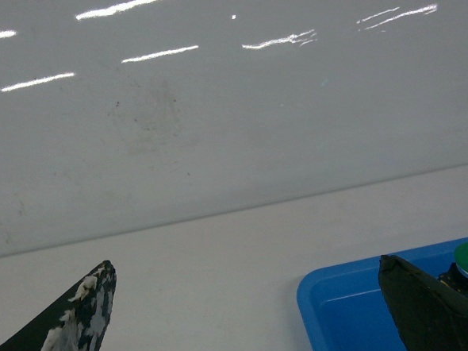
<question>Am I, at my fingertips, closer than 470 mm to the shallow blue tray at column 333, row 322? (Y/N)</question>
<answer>Y</answer>
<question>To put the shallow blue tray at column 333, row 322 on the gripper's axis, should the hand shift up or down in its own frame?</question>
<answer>down</answer>
